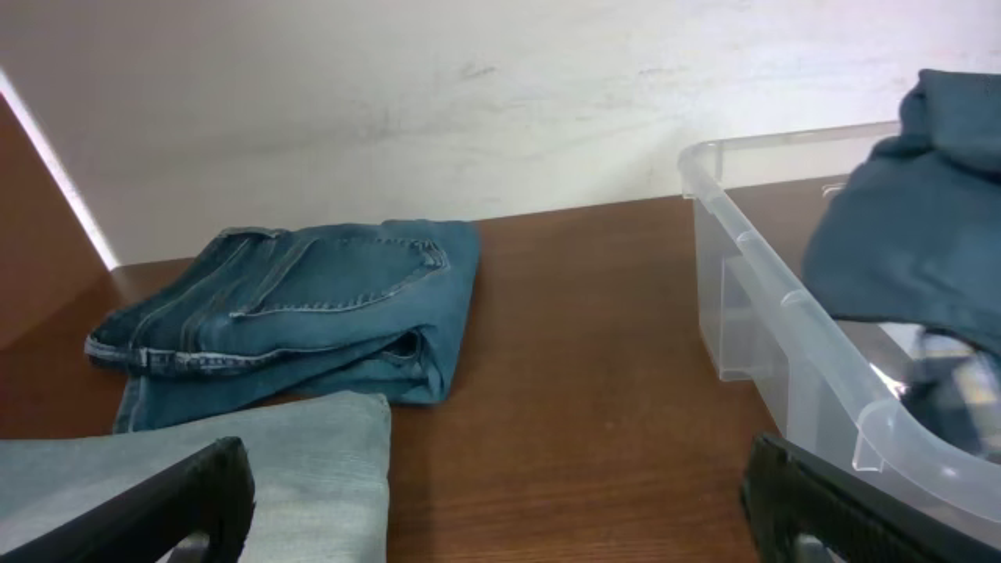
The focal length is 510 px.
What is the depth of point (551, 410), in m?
0.337
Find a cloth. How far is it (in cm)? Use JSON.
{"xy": [318, 438], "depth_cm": 28.2}
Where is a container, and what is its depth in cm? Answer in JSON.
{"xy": [821, 365], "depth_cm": 16.4}
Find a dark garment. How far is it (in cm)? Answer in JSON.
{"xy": [918, 197], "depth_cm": 25.0}
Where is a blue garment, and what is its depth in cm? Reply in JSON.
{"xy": [310, 311], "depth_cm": 37.2}
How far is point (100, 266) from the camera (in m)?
0.637
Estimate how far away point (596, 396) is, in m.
0.342
